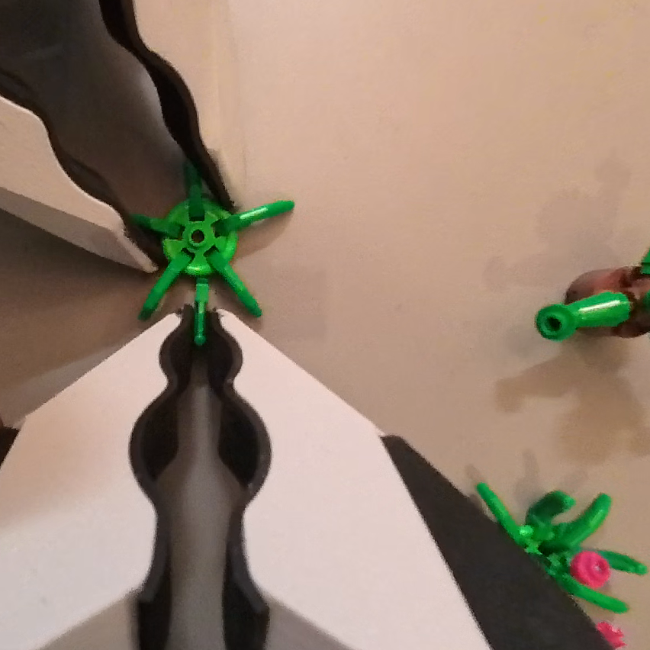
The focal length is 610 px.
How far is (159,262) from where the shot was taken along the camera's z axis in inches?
5.77

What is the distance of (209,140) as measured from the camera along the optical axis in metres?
0.127

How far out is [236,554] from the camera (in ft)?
0.241

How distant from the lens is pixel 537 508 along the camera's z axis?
0.161m

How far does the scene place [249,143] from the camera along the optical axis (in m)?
0.154

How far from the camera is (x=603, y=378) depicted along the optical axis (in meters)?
0.167
